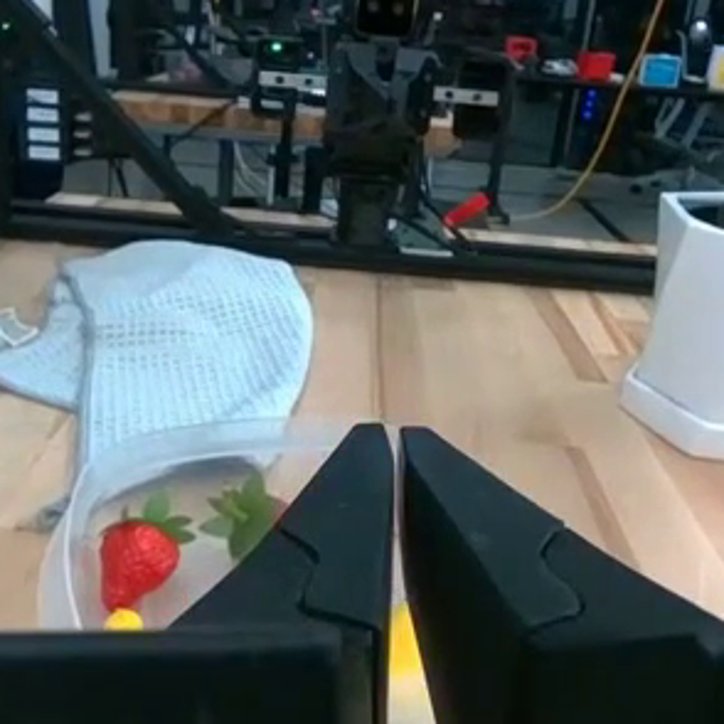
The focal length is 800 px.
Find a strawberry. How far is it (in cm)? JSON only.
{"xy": [139, 543], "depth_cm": 31.5}
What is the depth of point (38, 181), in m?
0.793
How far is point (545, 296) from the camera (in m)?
0.686
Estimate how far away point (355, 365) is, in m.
0.541
